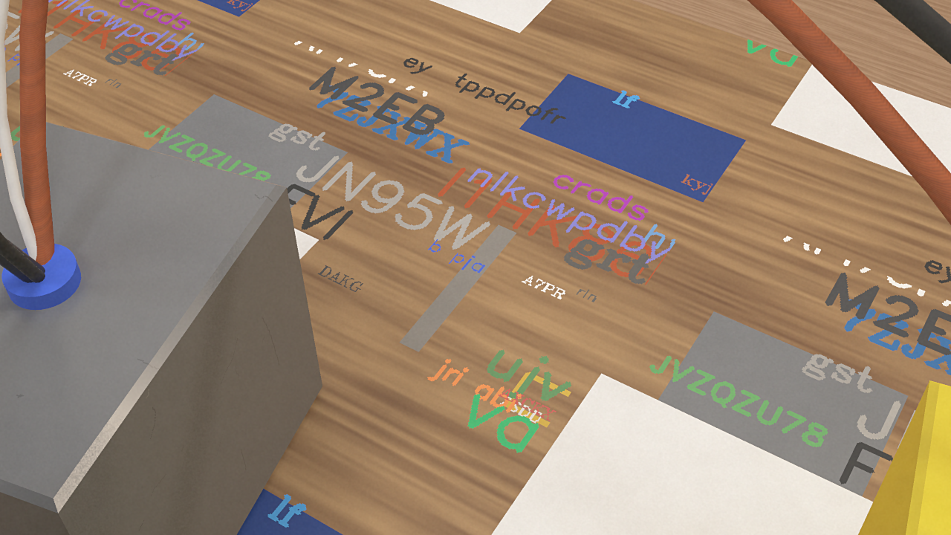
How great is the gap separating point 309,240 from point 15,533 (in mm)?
186

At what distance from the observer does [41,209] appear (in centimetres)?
29.8

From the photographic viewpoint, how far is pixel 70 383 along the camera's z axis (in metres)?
0.279

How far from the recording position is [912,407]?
15.31 inches

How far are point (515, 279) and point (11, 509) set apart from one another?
0.682 feet

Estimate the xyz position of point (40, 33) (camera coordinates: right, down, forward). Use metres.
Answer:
(-0.111, -0.060, 0.301)

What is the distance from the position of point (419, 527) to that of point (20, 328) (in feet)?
0.444

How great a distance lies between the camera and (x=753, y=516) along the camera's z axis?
362mm

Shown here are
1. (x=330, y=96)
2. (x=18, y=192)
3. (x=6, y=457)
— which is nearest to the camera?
(x=6, y=457)

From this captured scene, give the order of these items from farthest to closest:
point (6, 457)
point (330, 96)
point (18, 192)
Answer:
point (330, 96)
point (18, 192)
point (6, 457)

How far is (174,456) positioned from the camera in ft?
0.997

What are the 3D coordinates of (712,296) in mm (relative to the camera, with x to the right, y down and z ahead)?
(85, 10, 422)

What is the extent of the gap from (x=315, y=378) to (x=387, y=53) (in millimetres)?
187

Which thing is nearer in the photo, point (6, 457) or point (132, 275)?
point (6, 457)

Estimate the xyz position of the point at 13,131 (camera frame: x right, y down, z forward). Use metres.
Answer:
(-0.191, -0.056, 0.486)

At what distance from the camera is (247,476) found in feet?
1.159

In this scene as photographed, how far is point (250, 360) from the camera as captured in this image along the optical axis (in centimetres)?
33.3

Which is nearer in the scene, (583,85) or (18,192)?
(18,192)

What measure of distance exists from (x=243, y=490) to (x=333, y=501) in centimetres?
3.0

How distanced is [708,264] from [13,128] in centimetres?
28.9

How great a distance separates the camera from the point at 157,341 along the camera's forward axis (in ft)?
0.942

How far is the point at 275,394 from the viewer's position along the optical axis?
0.357 meters

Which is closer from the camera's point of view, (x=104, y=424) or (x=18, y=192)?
(x=104, y=424)
